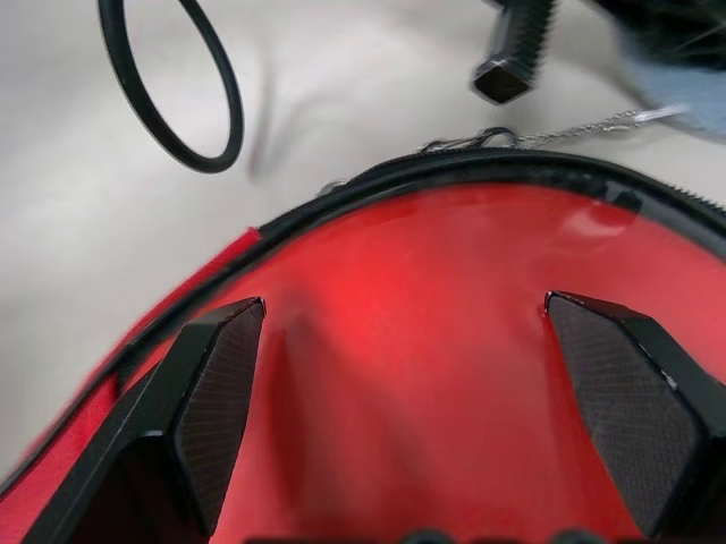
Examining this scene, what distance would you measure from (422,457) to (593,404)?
0.035 m

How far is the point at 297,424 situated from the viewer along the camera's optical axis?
3.96 inches

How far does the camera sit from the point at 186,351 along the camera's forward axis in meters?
0.072

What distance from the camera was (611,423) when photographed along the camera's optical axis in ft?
0.257

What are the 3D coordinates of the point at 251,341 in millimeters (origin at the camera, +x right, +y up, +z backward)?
(-22, -15, -94)

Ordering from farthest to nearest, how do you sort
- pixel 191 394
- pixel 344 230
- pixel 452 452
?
pixel 344 230 > pixel 452 452 > pixel 191 394

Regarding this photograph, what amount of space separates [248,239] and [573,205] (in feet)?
0.318

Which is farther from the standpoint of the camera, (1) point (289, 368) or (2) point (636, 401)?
(1) point (289, 368)

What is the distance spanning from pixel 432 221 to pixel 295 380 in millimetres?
57

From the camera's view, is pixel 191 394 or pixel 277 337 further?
pixel 277 337

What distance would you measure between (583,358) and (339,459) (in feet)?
0.176

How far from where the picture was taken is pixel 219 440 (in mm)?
74

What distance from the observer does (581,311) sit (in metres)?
0.089

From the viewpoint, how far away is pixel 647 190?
5.06 inches

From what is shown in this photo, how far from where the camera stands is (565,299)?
95 mm

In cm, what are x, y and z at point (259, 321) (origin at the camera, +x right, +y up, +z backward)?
(-2.2, -1.1, -10.0)

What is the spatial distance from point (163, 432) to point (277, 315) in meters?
0.058

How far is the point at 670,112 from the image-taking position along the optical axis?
167 mm

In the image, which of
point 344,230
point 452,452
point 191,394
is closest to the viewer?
point 191,394

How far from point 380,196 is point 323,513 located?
8.5cm

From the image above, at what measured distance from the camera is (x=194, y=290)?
0.134 meters

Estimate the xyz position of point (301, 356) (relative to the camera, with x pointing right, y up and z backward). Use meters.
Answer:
(-0.014, -0.021, -0.109)
